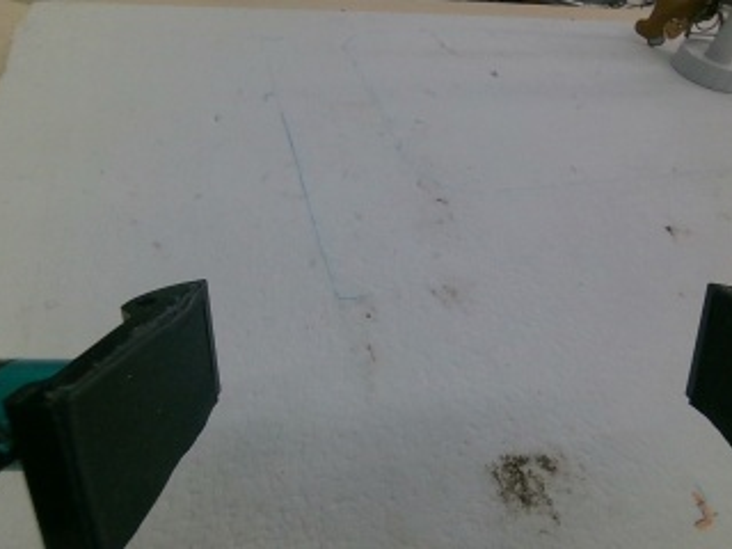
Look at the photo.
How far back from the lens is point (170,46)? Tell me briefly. Depth: 30.2 cm.
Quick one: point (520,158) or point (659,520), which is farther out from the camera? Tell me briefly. Point (520,158) is further away.
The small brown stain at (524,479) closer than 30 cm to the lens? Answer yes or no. Yes.
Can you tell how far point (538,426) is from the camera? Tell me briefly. It's roughly 16.2 cm from the lens.
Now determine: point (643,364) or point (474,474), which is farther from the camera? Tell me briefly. My answer is point (643,364).
